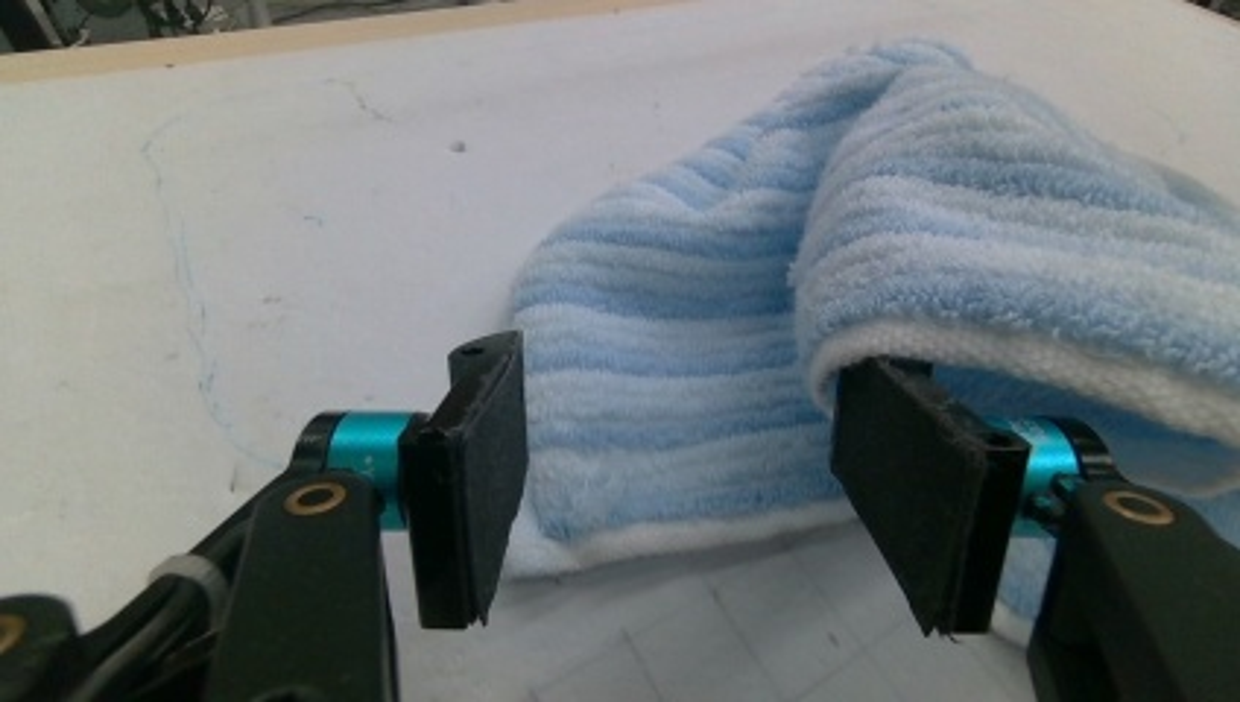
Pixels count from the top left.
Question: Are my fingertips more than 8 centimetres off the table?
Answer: No

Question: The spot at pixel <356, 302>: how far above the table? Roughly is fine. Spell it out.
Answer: Zero centimetres

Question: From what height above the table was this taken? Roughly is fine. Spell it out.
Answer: Thirteen centimetres

